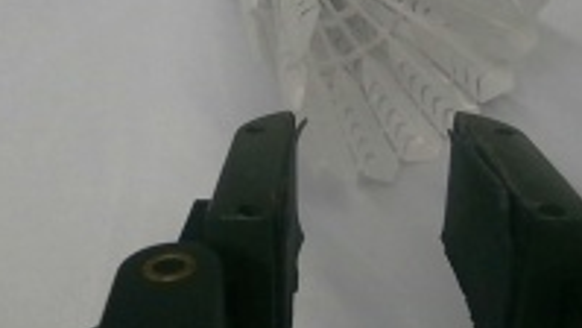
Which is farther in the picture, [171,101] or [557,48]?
[171,101]

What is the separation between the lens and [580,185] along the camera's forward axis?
145 millimetres

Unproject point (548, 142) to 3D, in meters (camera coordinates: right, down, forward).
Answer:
(0.062, -0.005, 0.151)

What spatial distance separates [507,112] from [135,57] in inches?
4.22

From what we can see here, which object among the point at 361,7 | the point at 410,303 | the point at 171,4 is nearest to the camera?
the point at 410,303

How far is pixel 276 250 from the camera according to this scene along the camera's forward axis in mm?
78

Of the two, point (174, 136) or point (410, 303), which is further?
point (174, 136)

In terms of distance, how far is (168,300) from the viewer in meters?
0.067

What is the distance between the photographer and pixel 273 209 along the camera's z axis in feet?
0.257

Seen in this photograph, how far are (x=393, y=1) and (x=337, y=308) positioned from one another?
0.080 metres

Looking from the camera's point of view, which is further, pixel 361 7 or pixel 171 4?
pixel 171 4

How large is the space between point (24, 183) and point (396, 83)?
4.20 inches

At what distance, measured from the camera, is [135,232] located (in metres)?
0.168

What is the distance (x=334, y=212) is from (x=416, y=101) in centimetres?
3.6

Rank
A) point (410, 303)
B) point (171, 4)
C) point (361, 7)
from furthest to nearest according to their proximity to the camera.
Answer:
point (171, 4), point (361, 7), point (410, 303)

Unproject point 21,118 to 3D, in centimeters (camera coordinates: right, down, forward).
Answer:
(-7.9, -1.3, 19.1)

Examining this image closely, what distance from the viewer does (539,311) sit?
0.249 feet

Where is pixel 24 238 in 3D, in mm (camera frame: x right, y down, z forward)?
(-71, 20, 175)

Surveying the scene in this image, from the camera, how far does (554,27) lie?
0.533 ft

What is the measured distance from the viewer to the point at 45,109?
0.625 feet

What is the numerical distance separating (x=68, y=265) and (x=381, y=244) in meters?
0.081

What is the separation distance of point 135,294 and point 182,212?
0.098 meters

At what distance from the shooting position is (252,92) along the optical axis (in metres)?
0.176
